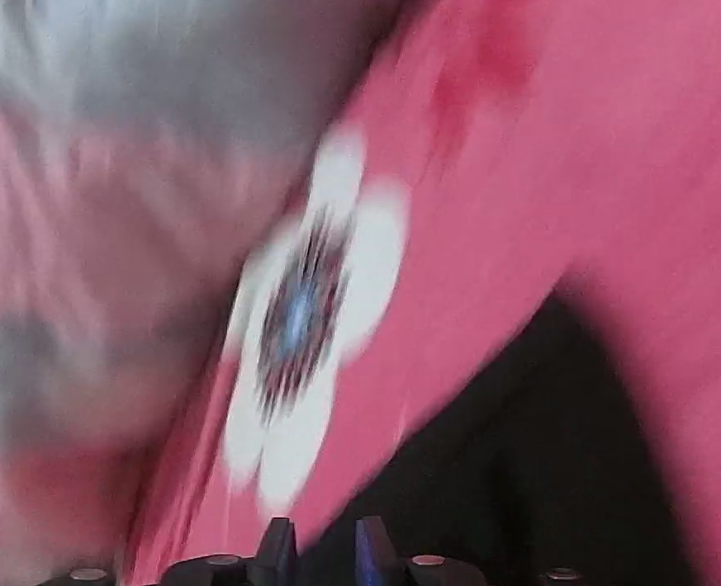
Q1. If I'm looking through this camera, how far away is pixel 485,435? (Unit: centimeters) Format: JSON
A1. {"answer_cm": 17.3}

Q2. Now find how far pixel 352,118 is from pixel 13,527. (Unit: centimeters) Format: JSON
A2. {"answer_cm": 51.5}

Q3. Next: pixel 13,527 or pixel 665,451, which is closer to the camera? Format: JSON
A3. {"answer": "pixel 665,451"}

